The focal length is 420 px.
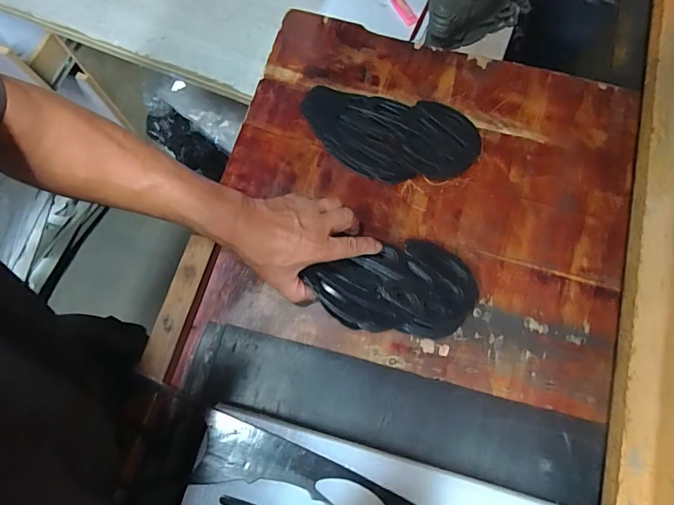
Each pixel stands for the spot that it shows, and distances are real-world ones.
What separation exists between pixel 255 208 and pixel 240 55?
1.462 feet

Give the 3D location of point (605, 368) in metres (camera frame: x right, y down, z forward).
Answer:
(0.311, 0.134, 0.491)

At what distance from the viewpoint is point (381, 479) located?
431mm

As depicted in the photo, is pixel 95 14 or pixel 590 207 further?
pixel 95 14

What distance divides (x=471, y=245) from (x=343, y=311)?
0.187 metres

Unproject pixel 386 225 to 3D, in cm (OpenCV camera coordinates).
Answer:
(6.3, -3.5, 53.7)

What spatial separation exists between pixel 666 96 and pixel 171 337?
0.633 metres

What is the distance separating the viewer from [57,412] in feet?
0.994

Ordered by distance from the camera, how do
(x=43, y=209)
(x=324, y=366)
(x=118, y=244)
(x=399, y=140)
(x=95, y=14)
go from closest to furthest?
(x=324, y=366) < (x=399, y=140) < (x=95, y=14) < (x=43, y=209) < (x=118, y=244)

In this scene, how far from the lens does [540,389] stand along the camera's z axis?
1.591ft

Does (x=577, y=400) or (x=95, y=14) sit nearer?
(x=577, y=400)

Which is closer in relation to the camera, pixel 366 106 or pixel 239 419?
pixel 239 419

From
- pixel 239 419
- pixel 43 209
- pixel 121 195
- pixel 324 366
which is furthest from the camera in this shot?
pixel 43 209

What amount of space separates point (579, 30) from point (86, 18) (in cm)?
118.2

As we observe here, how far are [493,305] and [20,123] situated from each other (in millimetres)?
501

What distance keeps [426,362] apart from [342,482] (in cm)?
15.9

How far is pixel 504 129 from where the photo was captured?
1.875ft

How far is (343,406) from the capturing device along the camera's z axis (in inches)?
18.91

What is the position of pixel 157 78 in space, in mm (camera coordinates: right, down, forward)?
(-466, -451, 1100)

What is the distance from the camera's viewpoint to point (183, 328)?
1.631 ft

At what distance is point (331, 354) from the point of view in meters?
0.497

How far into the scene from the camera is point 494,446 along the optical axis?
0.467 meters

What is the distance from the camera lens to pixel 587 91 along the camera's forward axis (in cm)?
58.1
